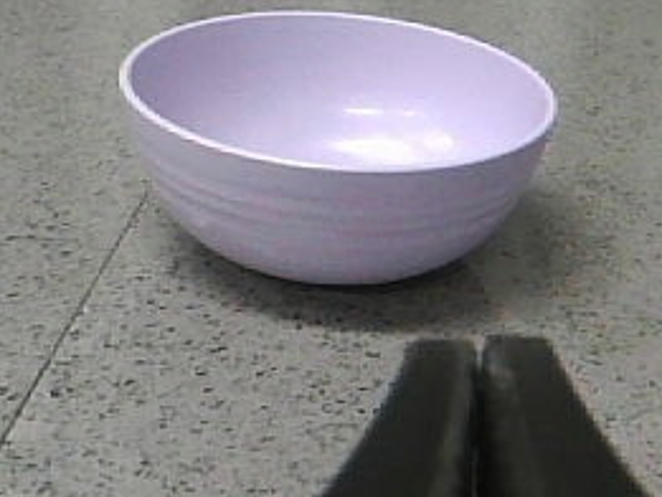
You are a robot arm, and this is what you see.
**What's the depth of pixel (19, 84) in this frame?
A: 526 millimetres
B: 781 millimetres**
A: 526 millimetres

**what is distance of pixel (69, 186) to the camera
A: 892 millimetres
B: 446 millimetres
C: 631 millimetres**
B: 446 millimetres

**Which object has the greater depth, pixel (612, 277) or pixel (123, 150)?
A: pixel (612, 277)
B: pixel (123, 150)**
B: pixel (123, 150)

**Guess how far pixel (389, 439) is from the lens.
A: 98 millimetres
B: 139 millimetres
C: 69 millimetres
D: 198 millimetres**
A: 98 millimetres

